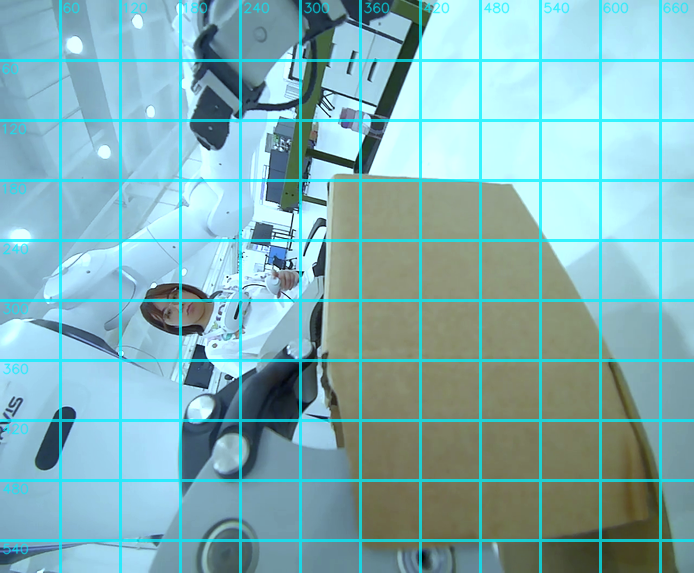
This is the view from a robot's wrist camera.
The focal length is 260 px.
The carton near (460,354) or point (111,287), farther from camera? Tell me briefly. That would be point (111,287).
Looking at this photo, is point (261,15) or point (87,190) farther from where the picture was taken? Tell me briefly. Farther: point (87,190)
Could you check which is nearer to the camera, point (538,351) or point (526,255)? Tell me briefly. Point (538,351).
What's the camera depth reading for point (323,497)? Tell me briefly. Looks like 5.0 centimeters.
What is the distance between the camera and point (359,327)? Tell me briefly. It's roughly 6.7 centimeters from the lens.
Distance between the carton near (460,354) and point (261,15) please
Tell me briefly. Best guess: 21.1 centimeters.
